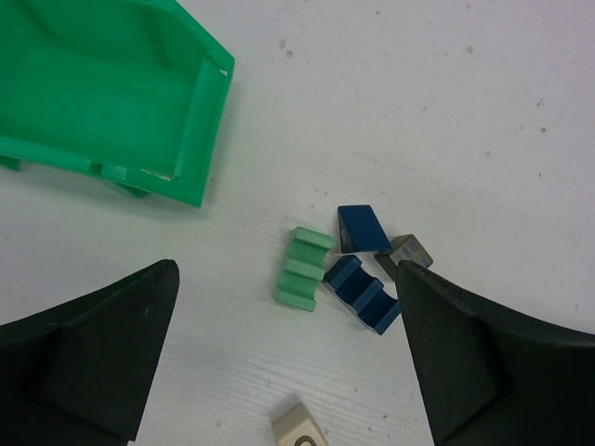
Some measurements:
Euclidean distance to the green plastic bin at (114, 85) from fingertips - 24.4 cm
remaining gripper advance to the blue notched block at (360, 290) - 7.0 cm
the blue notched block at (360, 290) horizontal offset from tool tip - right by 5.3 cm
